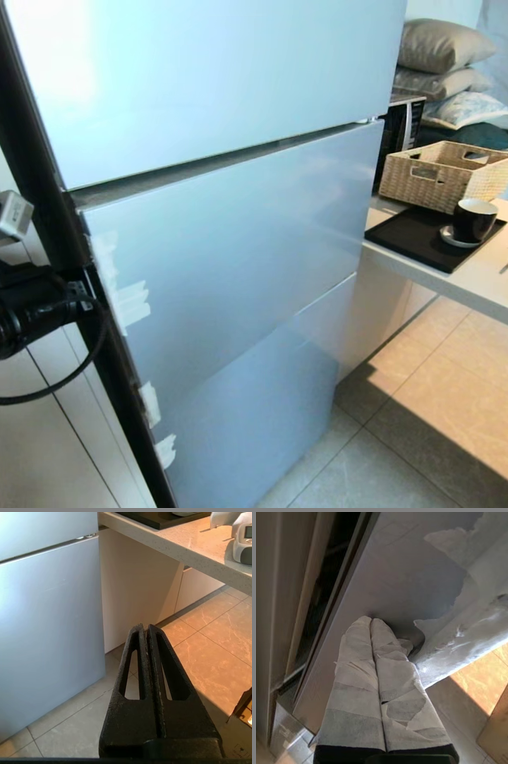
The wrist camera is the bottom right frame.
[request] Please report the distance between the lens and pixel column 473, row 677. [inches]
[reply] approximately 59.5 inches
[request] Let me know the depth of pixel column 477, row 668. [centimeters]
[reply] approximately 154.7 centimeters
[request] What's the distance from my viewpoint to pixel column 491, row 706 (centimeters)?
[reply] approximately 146.0 centimeters
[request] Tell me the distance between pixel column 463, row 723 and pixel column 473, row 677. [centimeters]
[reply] approximately 28.1 centimeters
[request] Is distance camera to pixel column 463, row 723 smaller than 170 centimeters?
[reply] yes
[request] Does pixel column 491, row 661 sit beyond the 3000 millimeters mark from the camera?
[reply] no
